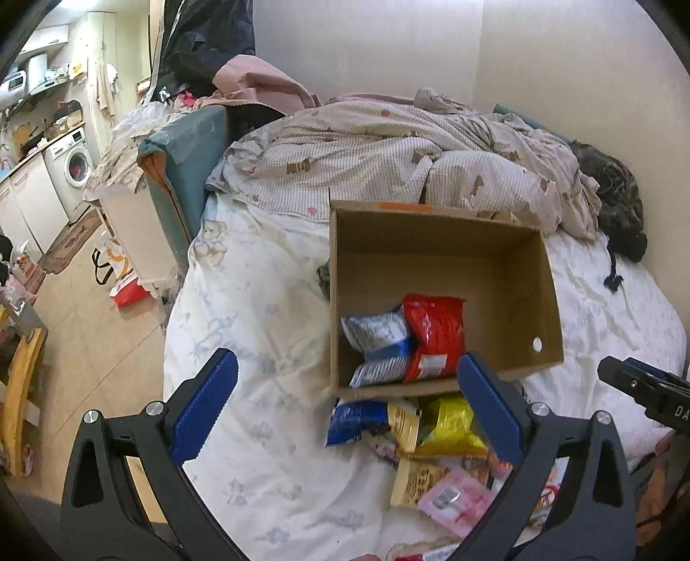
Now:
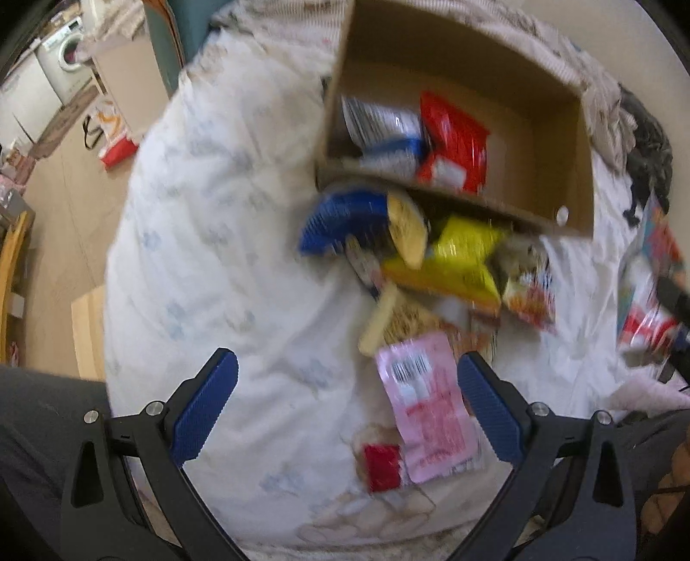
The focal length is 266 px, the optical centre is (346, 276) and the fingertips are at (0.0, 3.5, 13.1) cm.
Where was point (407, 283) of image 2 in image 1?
[415, 456]
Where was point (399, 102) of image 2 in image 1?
[386, 298]
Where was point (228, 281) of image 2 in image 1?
[276, 465]
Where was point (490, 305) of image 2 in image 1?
[481, 454]
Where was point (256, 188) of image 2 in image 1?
[283, 391]
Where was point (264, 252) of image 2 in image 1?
[300, 443]
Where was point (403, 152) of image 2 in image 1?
[395, 357]
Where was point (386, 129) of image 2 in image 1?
[379, 339]
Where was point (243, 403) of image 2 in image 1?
[302, 543]
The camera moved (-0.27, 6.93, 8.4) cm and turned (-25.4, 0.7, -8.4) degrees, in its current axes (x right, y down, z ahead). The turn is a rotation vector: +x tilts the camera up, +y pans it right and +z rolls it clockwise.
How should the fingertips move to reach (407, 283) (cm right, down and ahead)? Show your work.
Same point in image 1: (415, 456)
Lens distortion: too large to triangulate
Depth ≈ 19.6 cm
Right of the camera = (x − centre x) × depth / focal length = (407 − 346) × 19.6 / 266 = 4.5 cm
Down from the camera = (y − centre y) × depth / focal length = (283 − 276) × 19.6 / 266 = 0.5 cm
From the fingertips = (right, down, depth) − fingertips = (4.5, 0.5, 19.6) − (0.0, 3.5, 13.1) = (4.5, -3.0, 6.5) cm
Is that point where the fingertips would close? no
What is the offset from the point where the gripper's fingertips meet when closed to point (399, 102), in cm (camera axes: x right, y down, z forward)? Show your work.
Same point in image 1: (386, 298)
Lens distortion: too large to triangulate
Depth ≈ 24.5 cm
Right of the camera ≈ 5.9 cm
Down from the camera ≈ -19.3 cm
From the fingertips = (right, down, depth) − fingertips = (5.9, -19.3, 24.5) − (0.0, 3.5, 13.1) = (5.9, -22.8, 11.4) cm
Is that point where the fingertips would close? no
